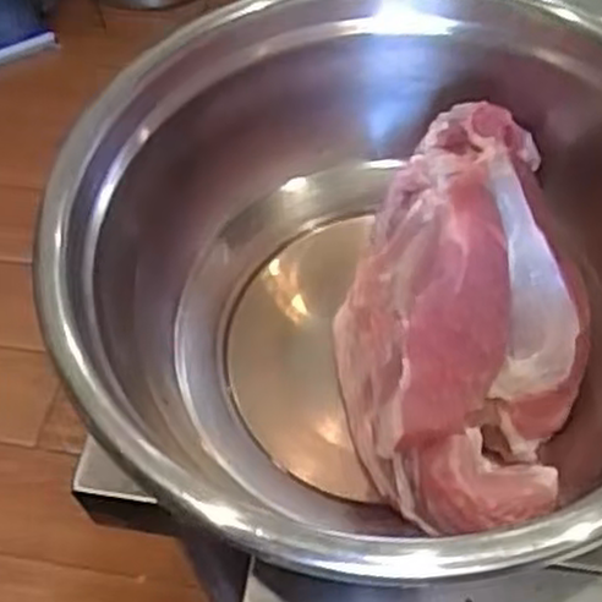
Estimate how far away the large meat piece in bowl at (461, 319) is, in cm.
41.7
